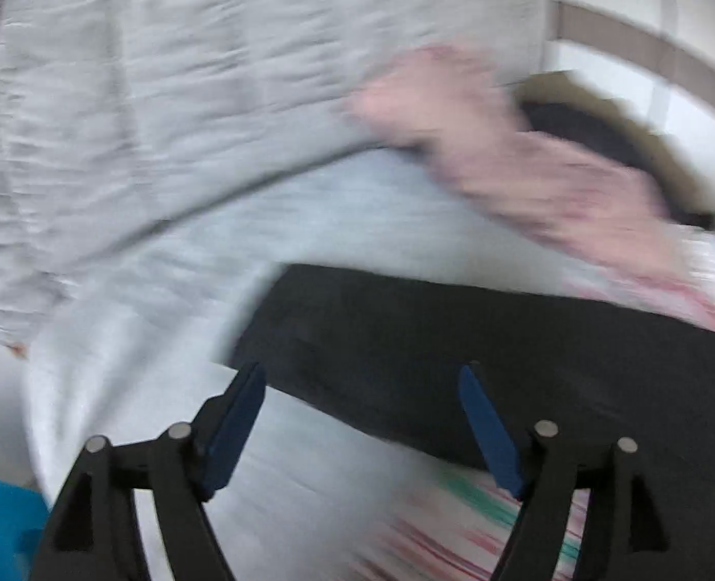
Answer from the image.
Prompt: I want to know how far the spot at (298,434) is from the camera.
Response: 19.5cm

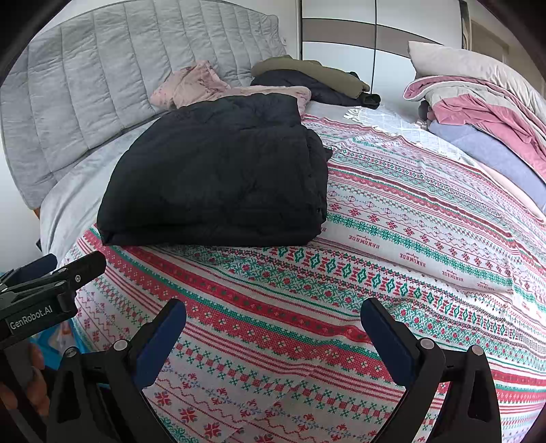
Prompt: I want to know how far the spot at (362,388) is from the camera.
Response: 13.8cm

